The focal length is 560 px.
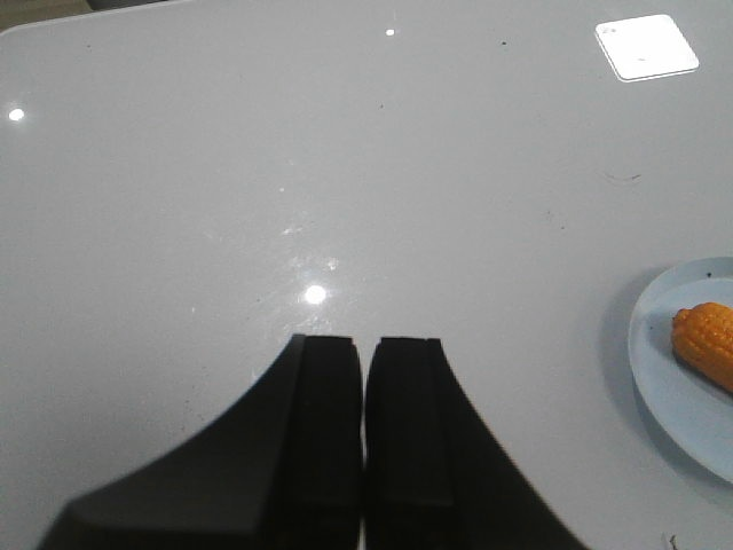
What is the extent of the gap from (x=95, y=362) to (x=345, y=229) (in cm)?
23.8

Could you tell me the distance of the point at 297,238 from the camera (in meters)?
0.52

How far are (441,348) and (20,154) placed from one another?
2.066 ft

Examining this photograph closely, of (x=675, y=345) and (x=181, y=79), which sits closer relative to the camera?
(x=675, y=345)

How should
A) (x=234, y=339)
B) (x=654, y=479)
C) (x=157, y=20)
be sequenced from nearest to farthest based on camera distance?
(x=654, y=479) → (x=234, y=339) → (x=157, y=20)

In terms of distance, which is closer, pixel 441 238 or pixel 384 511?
pixel 384 511

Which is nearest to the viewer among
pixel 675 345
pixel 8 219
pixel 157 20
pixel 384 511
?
pixel 384 511

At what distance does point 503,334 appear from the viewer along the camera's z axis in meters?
0.46

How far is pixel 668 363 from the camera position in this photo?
42.8cm

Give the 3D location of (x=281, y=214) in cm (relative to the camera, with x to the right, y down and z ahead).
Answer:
(-8.2, -3.3, 53.5)

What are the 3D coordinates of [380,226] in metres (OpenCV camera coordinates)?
(0.012, -0.022, 0.519)

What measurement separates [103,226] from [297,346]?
0.49 metres

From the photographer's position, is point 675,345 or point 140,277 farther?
point 140,277

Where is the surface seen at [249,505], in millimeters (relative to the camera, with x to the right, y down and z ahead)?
(-14, 29, 65)

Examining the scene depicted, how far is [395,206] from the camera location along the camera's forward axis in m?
0.53

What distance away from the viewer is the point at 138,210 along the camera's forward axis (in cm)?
55.0

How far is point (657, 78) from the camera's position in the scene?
0.59 m

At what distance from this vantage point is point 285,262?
50.5cm

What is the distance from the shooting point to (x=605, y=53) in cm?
62.1

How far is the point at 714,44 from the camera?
617 millimetres

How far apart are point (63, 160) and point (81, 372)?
247 mm

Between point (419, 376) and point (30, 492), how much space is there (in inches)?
17.00

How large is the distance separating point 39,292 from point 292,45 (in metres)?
0.38
